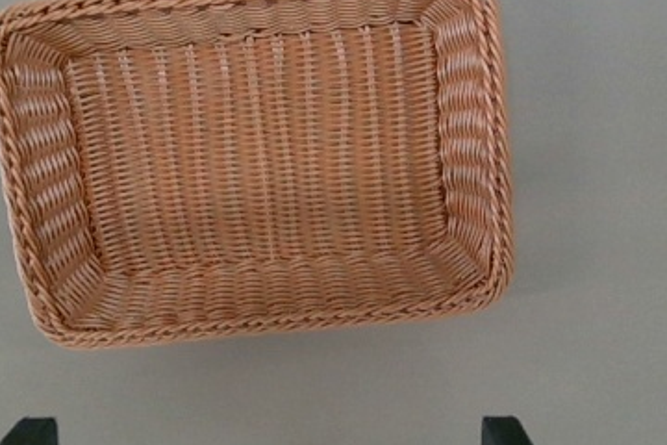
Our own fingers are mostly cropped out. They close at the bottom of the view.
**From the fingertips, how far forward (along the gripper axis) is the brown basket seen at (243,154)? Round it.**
Ignoring sideways offset, the brown basket seen at (243,154) is ahead of the fingertips along the gripper's axis by 38 cm.

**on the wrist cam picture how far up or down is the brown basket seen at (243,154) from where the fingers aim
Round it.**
From the hand camera's perspective, the brown basket seen at (243,154) is offset from the gripper centerline by 3 cm up.

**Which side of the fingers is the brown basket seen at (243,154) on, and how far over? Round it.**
The lateral offset of the brown basket seen at (243,154) from the gripper fingertips is 5 cm to the left.

